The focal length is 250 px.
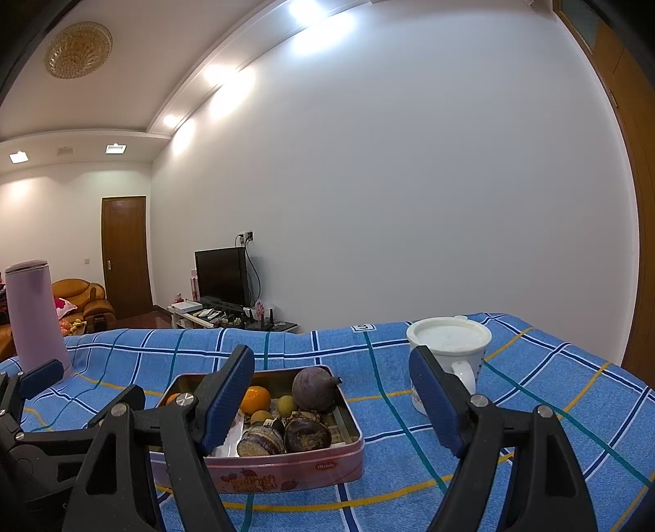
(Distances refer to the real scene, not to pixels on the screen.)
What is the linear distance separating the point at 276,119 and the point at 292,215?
0.797 m

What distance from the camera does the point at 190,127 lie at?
2.407 metres

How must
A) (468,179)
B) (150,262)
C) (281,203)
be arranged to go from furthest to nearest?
(150,262) → (281,203) → (468,179)

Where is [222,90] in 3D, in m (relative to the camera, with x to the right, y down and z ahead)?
(-1.194, -2.108, 1.974)

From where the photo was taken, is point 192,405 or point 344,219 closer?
point 192,405

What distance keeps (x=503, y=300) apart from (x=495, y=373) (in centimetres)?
87.5

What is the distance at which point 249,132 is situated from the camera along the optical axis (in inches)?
68.67

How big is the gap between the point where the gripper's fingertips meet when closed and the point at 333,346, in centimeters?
23.8

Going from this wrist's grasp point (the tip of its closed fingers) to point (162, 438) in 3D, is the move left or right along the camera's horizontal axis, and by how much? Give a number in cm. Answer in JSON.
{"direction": "left", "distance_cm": 5.2}

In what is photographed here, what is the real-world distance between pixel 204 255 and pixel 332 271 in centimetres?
128.0

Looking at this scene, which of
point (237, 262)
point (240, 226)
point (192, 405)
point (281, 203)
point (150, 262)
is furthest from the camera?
point (150, 262)

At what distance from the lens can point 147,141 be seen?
265.8cm

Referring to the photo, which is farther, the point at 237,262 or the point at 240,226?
the point at 240,226

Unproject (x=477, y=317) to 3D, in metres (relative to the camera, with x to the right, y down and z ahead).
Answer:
(0.264, 0.064, 0.395)

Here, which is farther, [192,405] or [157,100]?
[157,100]

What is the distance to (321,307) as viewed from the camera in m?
1.539

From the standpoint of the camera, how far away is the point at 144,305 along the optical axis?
356.0 cm

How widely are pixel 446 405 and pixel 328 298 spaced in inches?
56.34

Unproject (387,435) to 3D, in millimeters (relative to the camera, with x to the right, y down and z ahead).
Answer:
(59, 159, 221)

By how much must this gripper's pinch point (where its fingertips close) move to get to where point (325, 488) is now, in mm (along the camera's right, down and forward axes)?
(-6, 137, 30)

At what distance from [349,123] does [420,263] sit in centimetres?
89.2

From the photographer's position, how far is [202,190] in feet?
7.400

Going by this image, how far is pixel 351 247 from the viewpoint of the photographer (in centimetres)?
136.5

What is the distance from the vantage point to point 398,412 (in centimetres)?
26.3

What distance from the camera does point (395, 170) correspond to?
1154mm

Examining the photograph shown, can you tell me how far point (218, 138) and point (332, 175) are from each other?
153.8 cm

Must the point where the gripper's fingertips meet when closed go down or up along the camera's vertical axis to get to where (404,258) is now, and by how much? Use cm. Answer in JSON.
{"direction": "up", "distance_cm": 15.5}
